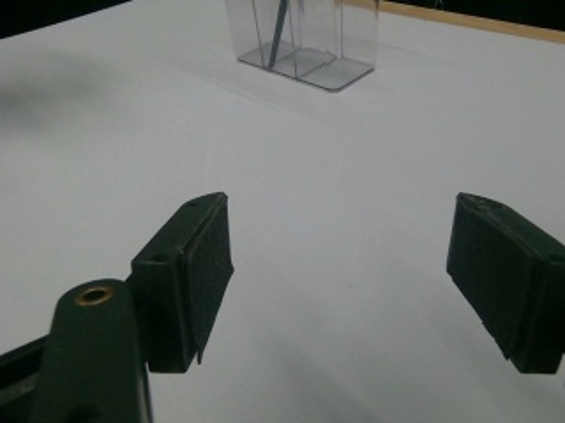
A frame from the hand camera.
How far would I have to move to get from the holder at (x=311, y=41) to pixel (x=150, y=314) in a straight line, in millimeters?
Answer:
267 millimeters.
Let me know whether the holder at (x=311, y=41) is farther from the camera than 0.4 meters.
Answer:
No.
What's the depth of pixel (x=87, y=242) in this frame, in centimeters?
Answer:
21.5 centimeters.
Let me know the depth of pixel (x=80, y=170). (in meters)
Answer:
0.266 meters.
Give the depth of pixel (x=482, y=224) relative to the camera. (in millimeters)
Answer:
86 millimeters.
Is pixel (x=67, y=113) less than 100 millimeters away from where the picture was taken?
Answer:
No.
